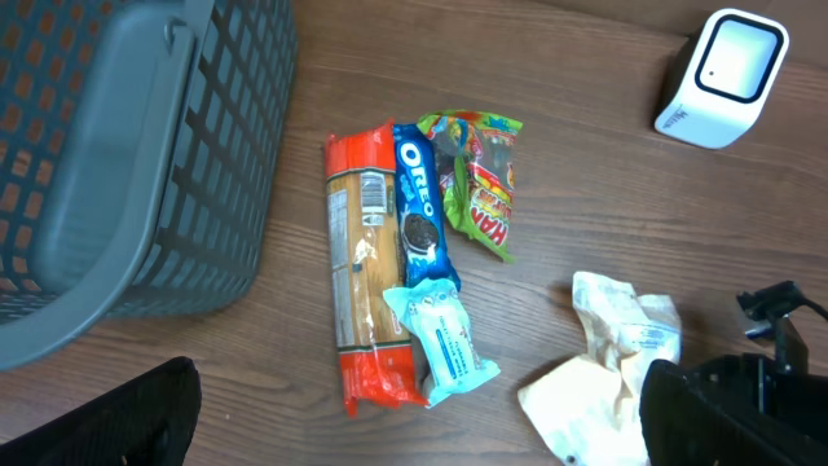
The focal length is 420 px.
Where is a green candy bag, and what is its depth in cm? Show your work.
Position in the image: (472, 136)
Edges: (463, 230), (471, 111)
Apparent size = sqrt((471 - 463)**2 + (230 - 111)**2) = 119 px
True size ~ 13.4 cm
Depth = focal length * true size / apparent size = 420 * 13.4 / 119 = 47.3 cm
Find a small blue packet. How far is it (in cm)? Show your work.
Position in the image: (418, 201)
Edges: (414, 125), (432, 279)
Apparent size = sqrt((432 - 414)**2 + (279 - 125)**2) = 155 px
True size ~ 17.3 cm
Depth = focal length * true size / apparent size = 420 * 17.3 / 155 = 46.9 cm
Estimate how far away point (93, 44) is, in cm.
51.0
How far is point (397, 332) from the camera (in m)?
0.410
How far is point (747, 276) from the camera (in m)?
0.470
